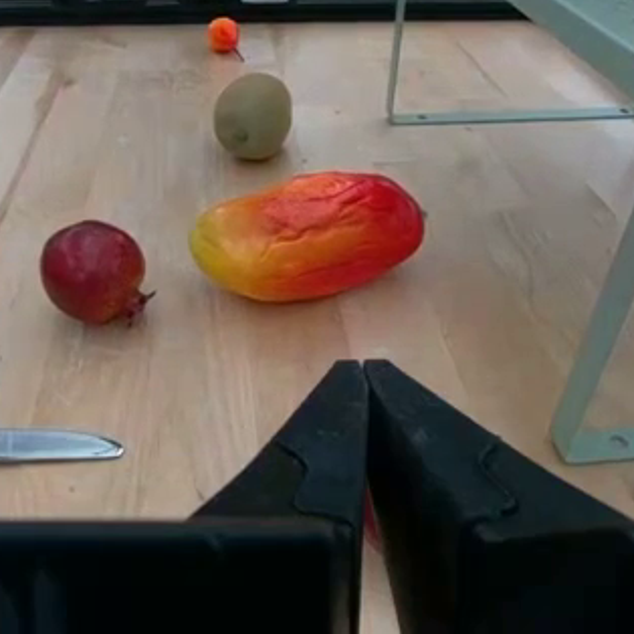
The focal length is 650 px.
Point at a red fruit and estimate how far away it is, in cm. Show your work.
Position in the image: (93, 259)
Opposite edges: (85, 220), (102, 322)
Size in pixels = √((102 - 85)² + (322 - 220)²) = 103 px
Actual size ≈ 4.9 cm
Distance from the camera = focal length × actual size / size in pixels = 650 × 4.9 / 103 = 30.9 cm
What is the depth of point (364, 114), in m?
0.525
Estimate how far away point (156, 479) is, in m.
0.256
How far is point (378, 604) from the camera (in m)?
0.218
